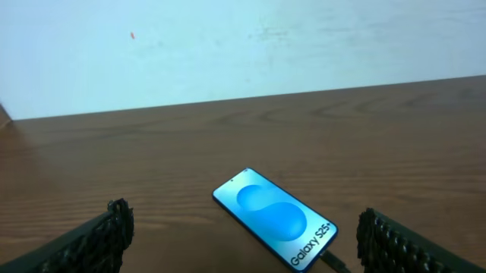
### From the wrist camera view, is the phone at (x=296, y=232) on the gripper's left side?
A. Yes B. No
B

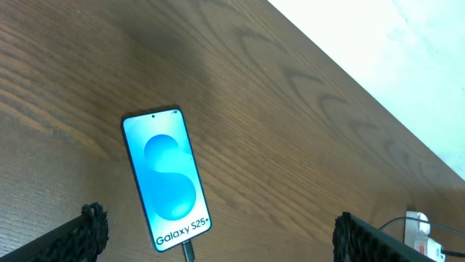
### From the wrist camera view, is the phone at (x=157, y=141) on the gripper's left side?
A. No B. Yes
B

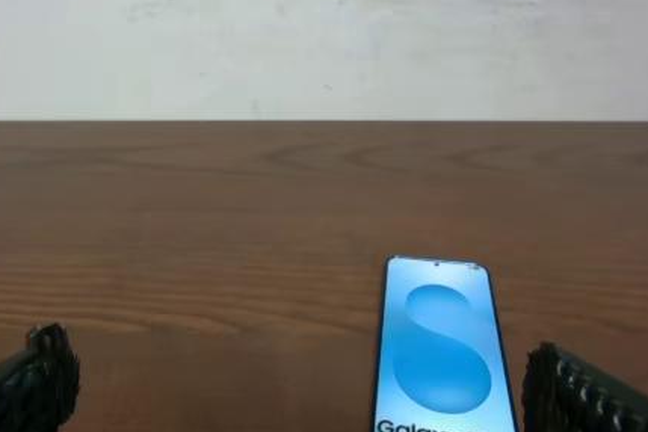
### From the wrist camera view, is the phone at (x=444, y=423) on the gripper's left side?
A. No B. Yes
A

